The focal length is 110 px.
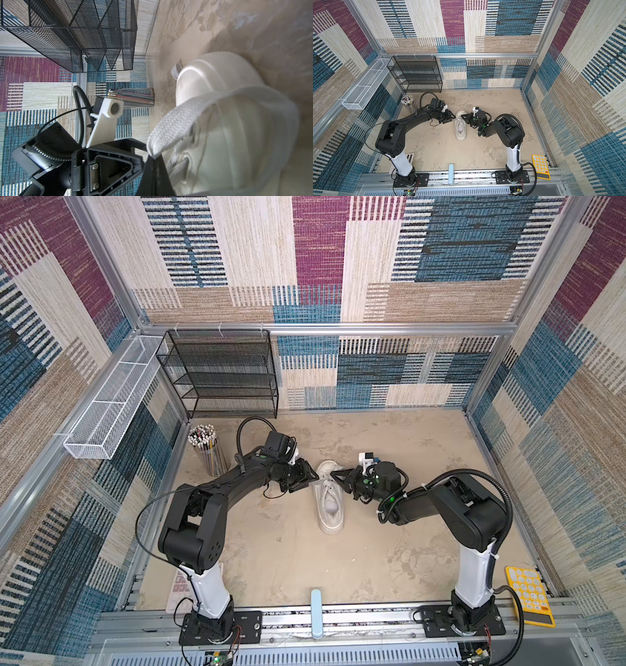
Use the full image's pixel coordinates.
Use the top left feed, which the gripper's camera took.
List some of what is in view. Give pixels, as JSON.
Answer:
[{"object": "lace", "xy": [178, 122]}]

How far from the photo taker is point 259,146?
7.2cm

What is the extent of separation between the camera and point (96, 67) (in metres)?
0.573

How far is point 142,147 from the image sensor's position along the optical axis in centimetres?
18.9

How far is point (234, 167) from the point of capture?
2.81 inches

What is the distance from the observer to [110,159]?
0.504ft

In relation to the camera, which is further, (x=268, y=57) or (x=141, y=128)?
(x=141, y=128)

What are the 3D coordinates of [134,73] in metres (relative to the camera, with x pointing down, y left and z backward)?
(-0.143, 0.138, -0.726)

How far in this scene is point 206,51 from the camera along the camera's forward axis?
0.494 feet

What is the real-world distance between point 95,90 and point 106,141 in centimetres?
56.0

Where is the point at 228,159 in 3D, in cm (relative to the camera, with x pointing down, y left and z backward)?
(3.9, -4.9, -7.3)

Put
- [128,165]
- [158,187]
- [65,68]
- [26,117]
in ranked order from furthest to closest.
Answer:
[26,117] → [65,68] → [128,165] → [158,187]

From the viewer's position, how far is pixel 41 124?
578mm

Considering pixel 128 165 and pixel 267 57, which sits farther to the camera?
pixel 128 165

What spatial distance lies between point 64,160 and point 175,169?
0.195 metres

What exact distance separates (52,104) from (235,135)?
806mm

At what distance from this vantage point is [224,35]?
4.80 inches

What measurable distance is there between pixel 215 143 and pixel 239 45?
91 millimetres
